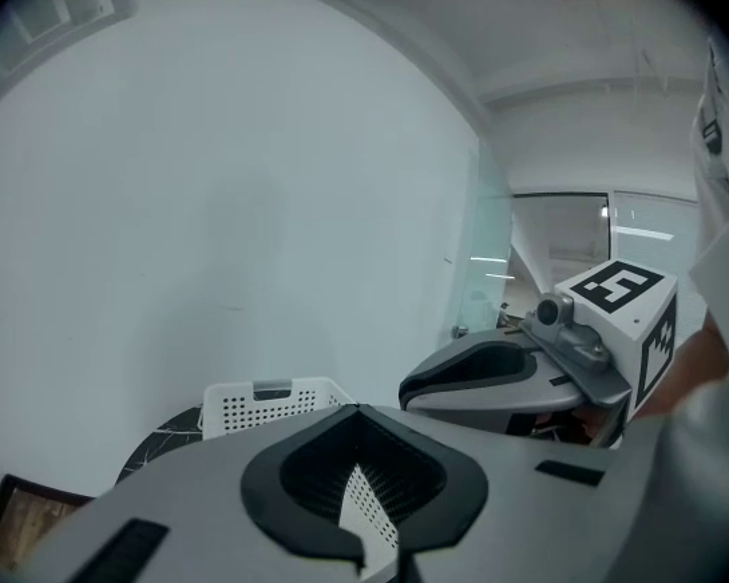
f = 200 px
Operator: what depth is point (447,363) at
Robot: Roughly 13.8 cm.
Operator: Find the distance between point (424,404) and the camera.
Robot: Roughly 10.4 cm.
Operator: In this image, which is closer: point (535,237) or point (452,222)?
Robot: Point (452,222).
